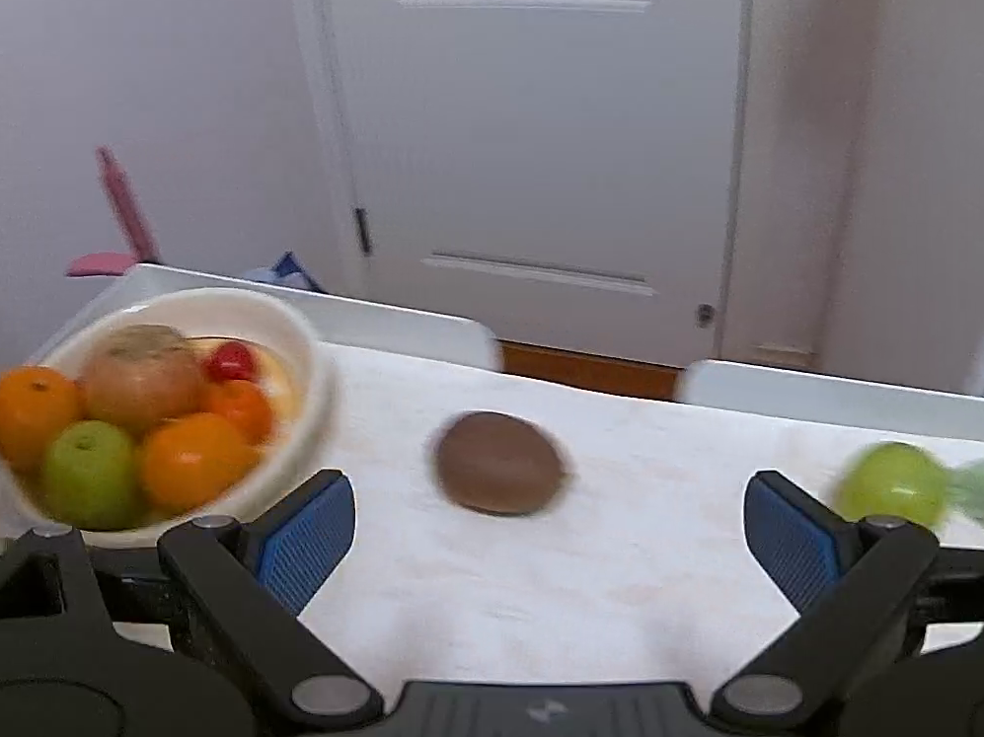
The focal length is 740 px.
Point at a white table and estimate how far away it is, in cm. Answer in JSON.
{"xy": [634, 590], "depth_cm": 29.1}
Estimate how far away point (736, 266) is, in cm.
130.1
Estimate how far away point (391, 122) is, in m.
1.340
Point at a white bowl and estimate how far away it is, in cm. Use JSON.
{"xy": [303, 333], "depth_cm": 38.7}
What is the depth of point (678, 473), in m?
0.341
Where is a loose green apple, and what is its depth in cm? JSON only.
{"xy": [890, 483], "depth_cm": 27.0}
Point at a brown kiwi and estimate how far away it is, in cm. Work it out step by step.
Location: (502, 464)
Edge pixels: (431, 455), (570, 475)
Span in the image = √((570 − 431)² + (475 − 455)²) = 140 px
Real span ≈ 6.3 cm
Distance = focal length × real span ÷ span in the image = 740 × 6.3 ÷ 140 = 33.3 cm
